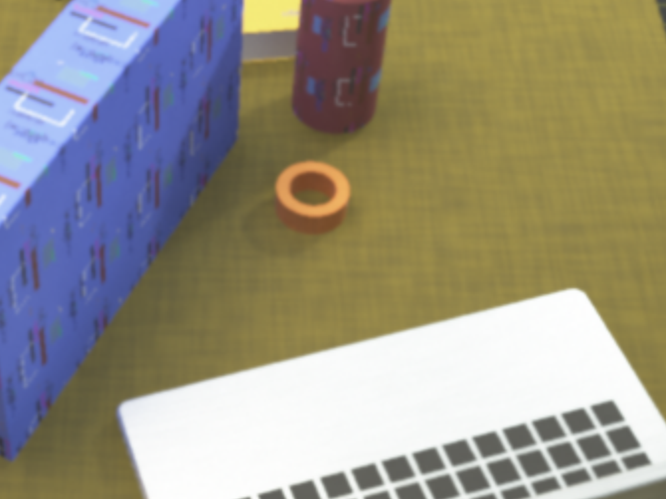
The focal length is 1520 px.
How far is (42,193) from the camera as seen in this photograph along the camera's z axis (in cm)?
78.0

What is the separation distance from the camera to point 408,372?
0.936 meters

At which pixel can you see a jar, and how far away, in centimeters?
[342, 28], 99.8 centimeters

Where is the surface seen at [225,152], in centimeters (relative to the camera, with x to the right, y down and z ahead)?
(-7.4, -6.8, 105.3)

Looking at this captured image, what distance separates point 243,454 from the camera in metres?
0.888

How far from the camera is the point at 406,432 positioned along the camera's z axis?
2.980 ft

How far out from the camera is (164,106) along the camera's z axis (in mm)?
903

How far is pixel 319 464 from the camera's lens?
0.888 meters

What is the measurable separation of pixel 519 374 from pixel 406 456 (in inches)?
3.73

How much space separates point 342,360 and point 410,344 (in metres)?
0.044

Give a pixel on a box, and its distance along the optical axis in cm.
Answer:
(76, 173), 81.3 cm

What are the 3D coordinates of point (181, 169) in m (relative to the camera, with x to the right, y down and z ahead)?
(-0.097, -0.051, 0.978)

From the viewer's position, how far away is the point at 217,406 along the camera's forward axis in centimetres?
90.8

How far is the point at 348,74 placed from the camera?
3.377ft
